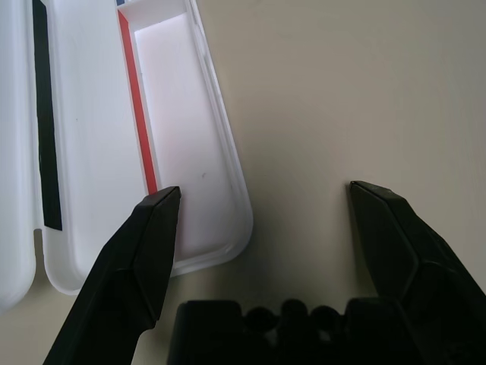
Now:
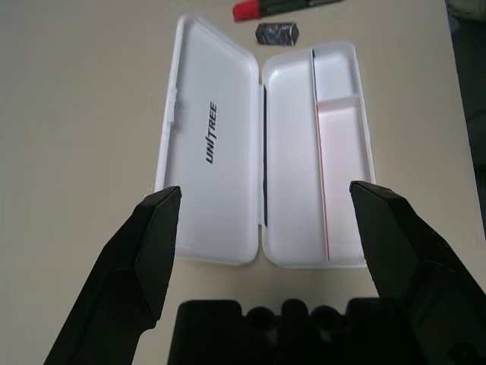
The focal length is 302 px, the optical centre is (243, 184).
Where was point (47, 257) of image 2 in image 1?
out of view
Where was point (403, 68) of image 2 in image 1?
out of view
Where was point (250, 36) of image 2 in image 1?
out of view
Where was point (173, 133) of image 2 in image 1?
out of view
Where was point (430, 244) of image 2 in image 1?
on the gripper
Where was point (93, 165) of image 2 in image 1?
out of view
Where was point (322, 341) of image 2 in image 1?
on the gripper
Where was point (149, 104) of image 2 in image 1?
out of view
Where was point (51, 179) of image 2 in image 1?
out of view
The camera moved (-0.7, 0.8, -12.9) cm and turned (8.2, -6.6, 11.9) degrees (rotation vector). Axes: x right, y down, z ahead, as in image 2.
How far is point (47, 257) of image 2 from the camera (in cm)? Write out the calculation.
In image 1: out of view, so can't triangulate
Estimated depth ≈ 30.5 cm
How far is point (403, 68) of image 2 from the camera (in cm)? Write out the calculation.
In image 1: out of view, so can't triangulate
Estimated depth ≈ 25.4 cm
